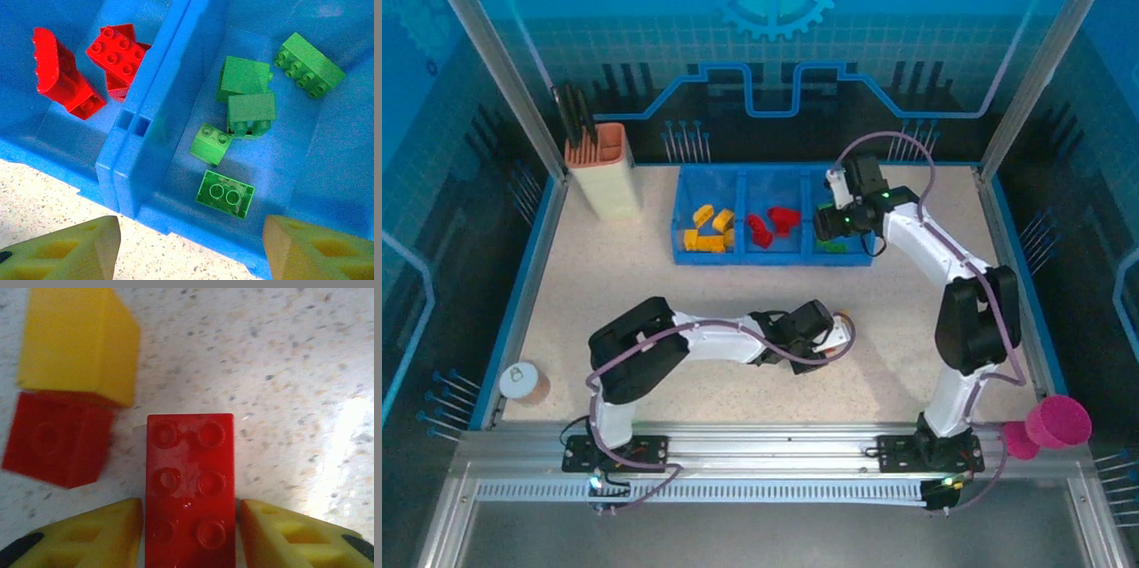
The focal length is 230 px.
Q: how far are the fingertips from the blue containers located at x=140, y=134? approx. 6.5 centimetres
